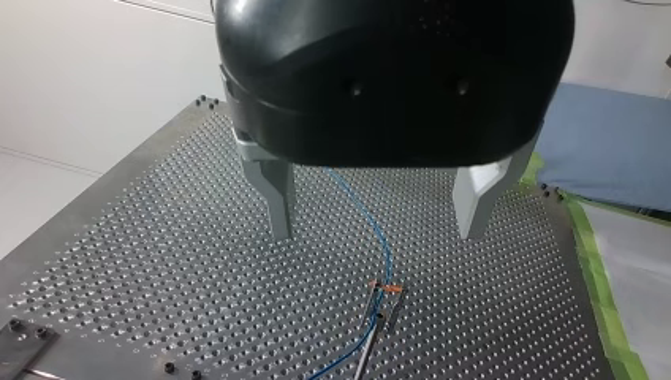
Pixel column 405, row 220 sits 83 cm from the camera.
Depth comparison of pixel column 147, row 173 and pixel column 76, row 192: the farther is pixel column 76, row 192.
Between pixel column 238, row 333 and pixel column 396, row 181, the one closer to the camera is pixel column 238, row 333.
